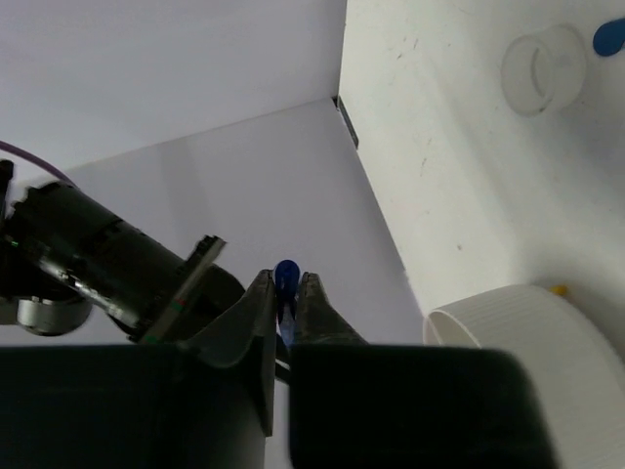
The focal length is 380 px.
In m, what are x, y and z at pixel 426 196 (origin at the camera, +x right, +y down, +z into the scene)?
(0.155, -0.053, 0.491)

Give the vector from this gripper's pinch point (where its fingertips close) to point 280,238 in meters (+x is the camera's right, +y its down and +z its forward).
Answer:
(-0.040, -0.015, 0.575)

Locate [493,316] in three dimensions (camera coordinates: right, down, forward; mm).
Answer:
(135, 56, 272)

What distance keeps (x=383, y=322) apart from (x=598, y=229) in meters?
0.449

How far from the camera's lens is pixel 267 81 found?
72.9 centimetres

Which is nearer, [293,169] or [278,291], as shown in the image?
[278,291]

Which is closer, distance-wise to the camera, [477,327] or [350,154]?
[477,327]

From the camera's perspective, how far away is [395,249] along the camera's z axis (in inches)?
27.96

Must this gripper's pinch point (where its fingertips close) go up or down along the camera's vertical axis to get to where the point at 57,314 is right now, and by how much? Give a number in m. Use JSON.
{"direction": "down", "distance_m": 0.039}

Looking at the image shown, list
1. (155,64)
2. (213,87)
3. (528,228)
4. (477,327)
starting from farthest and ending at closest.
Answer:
(213,87) > (155,64) > (528,228) > (477,327)

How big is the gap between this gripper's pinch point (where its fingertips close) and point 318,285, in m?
0.027

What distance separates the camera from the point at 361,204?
74.1 centimetres

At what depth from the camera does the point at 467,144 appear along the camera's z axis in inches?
14.40

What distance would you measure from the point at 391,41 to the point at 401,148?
0.439 feet

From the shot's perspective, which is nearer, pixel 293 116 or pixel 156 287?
pixel 156 287

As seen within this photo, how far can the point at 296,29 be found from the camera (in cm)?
64.3

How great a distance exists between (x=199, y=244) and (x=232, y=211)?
0.507 m

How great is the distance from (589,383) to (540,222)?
12.2cm

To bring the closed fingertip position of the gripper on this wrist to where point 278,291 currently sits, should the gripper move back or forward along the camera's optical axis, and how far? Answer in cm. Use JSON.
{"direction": "back", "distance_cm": 1.8}

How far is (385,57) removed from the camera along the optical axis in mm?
485

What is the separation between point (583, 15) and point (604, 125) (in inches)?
2.49

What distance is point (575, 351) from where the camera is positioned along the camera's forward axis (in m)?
0.243

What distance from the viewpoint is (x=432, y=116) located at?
41.5 cm

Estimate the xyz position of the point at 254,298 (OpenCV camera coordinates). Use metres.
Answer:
(-0.015, 0.017, 0.110)

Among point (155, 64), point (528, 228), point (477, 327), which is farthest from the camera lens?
point (155, 64)

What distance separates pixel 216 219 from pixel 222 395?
0.712 metres

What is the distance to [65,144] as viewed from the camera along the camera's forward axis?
72.4 cm
